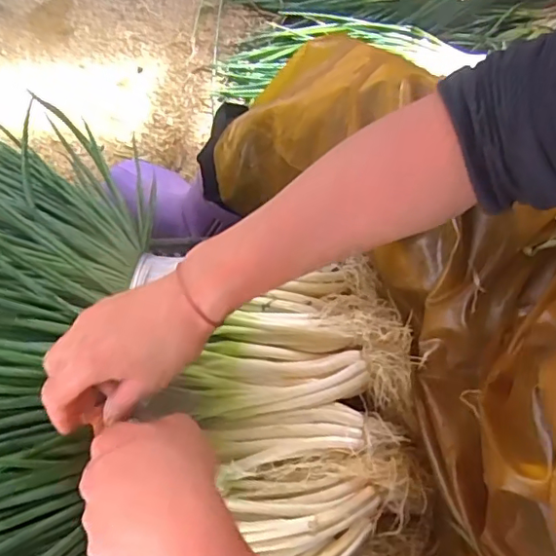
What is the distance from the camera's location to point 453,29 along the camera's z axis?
83.1 centimetres

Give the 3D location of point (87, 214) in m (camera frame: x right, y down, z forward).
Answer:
(-0.182, -0.065, 0.543)

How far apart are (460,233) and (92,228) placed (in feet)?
1.106

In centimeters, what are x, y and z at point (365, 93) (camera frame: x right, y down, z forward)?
(7.1, -14.9, 42.4)

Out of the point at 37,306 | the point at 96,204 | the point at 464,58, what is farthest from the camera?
the point at 464,58

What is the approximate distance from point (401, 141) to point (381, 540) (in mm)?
306

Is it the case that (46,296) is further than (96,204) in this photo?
No

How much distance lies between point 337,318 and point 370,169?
0.187 m

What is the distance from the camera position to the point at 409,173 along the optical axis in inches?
12.69

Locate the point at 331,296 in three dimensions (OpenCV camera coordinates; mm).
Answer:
(51, 14, 508)

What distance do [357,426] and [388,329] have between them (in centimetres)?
8.3

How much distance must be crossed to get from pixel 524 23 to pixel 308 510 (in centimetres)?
80.6

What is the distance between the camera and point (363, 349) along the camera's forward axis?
476 millimetres

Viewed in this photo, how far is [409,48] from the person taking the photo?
0.819 m

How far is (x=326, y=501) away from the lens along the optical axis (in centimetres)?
43.0

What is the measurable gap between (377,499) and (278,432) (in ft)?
0.294

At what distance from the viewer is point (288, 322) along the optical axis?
0.478 m

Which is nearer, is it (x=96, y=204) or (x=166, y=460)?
(x=166, y=460)

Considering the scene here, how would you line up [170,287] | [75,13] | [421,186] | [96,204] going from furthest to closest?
[75,13] → [96,204] → [170,287] → [421,186]

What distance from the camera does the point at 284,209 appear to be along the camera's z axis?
13.25 inches

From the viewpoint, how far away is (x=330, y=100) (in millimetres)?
449

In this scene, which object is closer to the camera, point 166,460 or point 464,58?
point 166,460

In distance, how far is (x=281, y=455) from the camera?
43.6 cm
